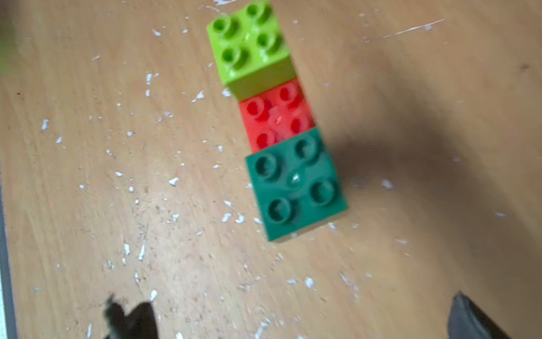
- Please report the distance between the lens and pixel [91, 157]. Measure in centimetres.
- Roughly 33.6 centimetres from the viewpoint.
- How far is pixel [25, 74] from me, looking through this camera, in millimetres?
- Maybe 379 millimetres.
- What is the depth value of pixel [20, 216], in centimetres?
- Somewhere near 33.8 centimetres.
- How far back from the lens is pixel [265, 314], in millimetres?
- I'd say 272 millimetres.
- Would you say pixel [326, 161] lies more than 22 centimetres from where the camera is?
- No.
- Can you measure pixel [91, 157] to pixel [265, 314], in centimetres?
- About 20.7 centimetres, straight-line.
